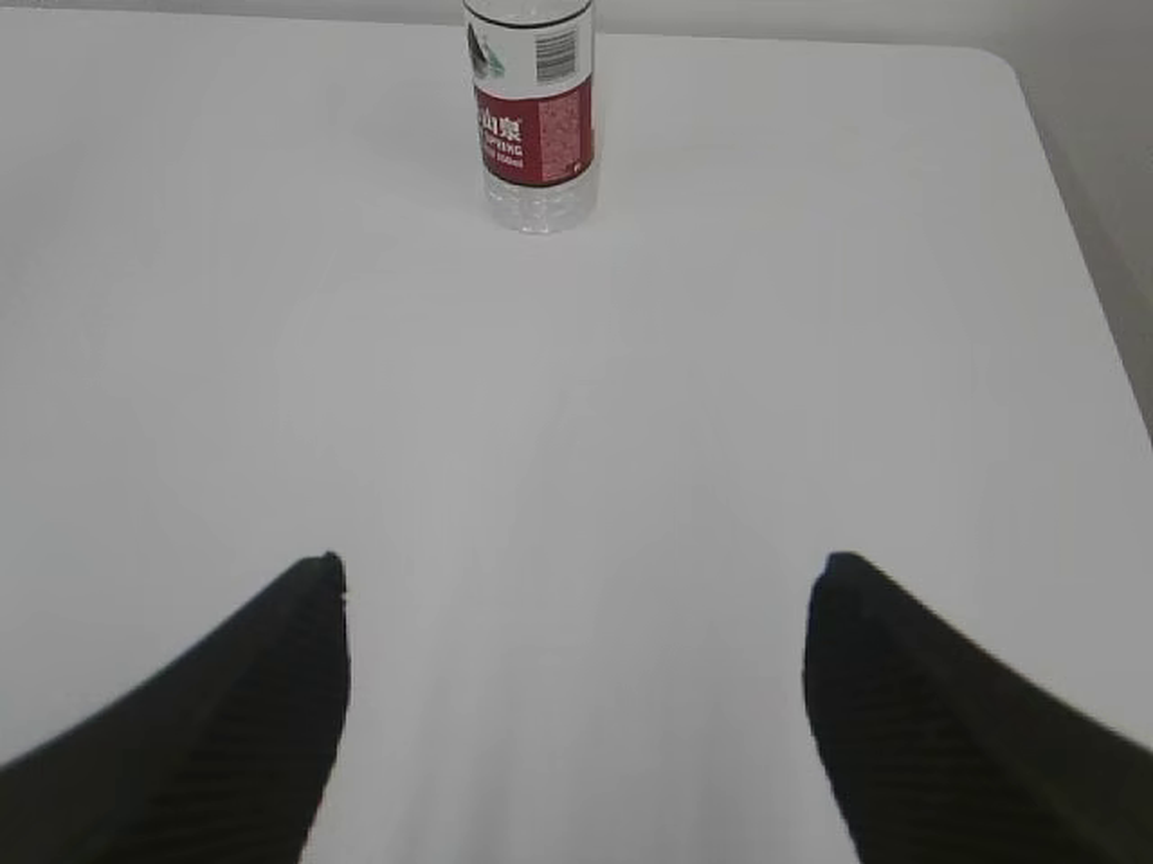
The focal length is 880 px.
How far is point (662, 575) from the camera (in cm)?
36.3
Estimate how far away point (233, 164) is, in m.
0.530
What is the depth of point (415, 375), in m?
0.431
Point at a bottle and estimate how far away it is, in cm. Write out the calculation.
Position in the image: (530, 45)
Edges: (478, 117), (592, 115)
Apparent span = √((592 - 478)² + (117 - 115)²) = 114 px
Real span ≈ 5.7 cm
Distance = focal length · real span / apparent span = 880 · 5.7 / 114 = 44.0 cm
